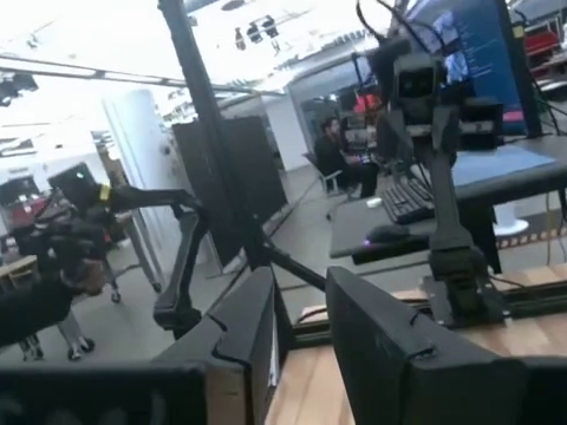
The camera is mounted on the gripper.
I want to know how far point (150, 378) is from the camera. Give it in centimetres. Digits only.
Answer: 3.4
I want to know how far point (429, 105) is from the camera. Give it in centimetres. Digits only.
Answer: 48.3
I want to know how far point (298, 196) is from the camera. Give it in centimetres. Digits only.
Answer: 534.8
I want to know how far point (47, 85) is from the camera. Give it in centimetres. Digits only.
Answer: 408.1
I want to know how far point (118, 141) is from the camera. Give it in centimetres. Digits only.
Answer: 400.1
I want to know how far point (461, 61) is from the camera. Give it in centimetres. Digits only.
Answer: 102.8
